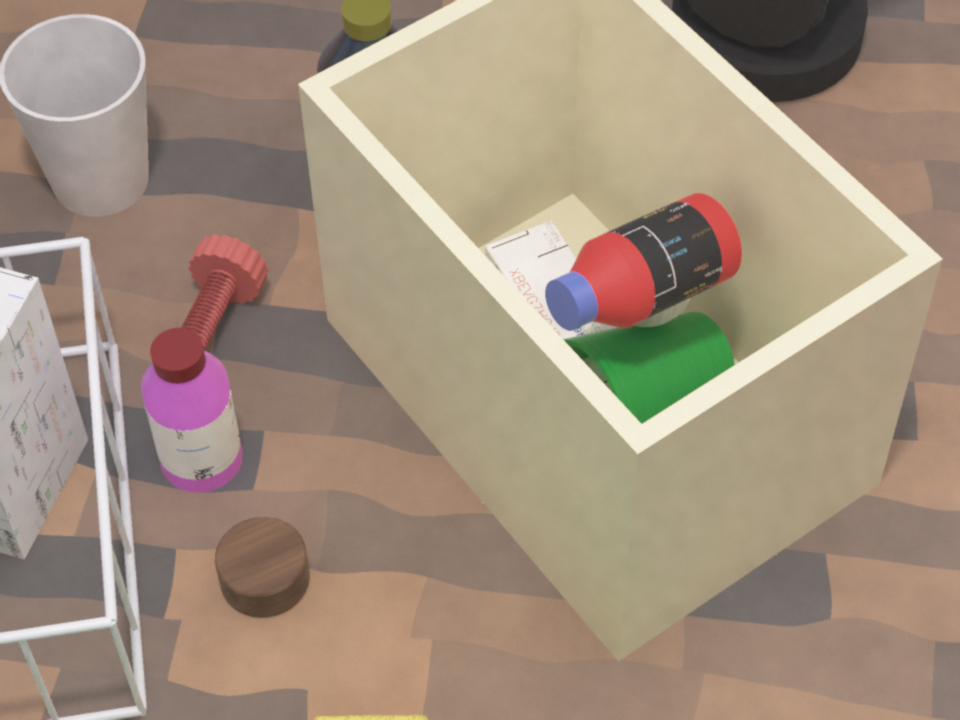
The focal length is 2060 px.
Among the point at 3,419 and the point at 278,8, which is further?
the point at 278,8

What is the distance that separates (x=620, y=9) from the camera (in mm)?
1185

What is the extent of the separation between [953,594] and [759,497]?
0.490 ft

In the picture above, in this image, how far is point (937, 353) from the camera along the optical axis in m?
1.293

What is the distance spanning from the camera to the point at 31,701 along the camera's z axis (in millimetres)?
1162

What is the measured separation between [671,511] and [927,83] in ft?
1.621

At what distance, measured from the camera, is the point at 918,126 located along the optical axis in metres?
1.402

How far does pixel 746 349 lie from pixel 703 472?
0.226m

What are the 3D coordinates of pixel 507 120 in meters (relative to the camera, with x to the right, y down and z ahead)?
(0.017, -0.147, 1.261)

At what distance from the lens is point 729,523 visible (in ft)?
3.709

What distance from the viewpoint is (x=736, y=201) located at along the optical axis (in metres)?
1.185

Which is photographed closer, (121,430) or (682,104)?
(682,104)

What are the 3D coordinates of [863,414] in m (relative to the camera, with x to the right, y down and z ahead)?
(0.213, 0.030, 1.142)

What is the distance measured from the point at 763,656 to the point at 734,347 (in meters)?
0.208

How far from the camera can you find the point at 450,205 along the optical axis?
1.287 m

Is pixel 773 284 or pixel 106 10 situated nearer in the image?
pixel 773 284

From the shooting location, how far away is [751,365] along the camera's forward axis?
1.021 metres
